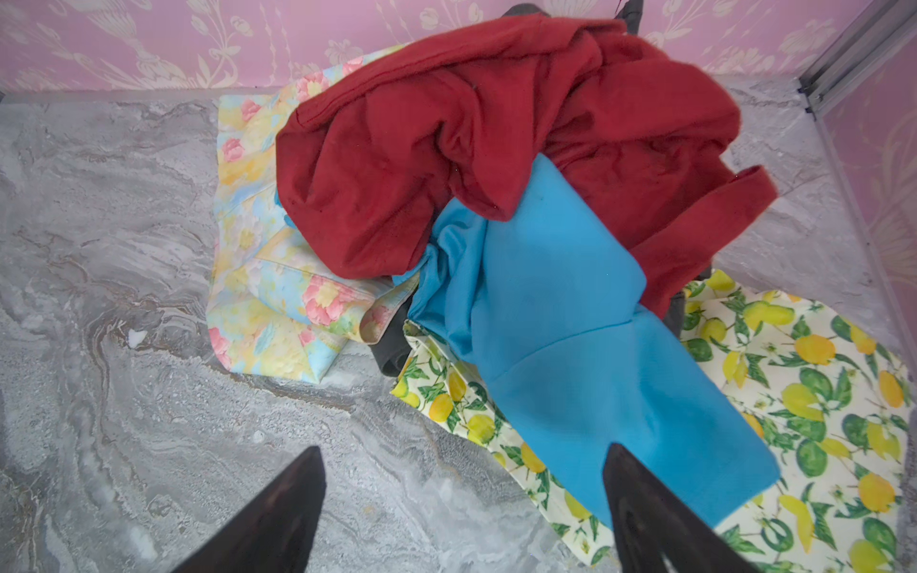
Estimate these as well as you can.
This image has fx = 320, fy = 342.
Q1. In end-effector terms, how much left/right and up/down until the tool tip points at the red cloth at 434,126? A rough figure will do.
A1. Left 0 inches, up 3 inches.

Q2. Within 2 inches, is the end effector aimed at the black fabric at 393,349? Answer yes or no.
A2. No.

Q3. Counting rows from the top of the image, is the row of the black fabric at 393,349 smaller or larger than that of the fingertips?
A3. Smaller.

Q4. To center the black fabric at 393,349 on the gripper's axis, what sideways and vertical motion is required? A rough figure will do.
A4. Left 2 inches, down 3 inches.

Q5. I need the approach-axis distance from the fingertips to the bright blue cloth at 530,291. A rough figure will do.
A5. 4 inches.

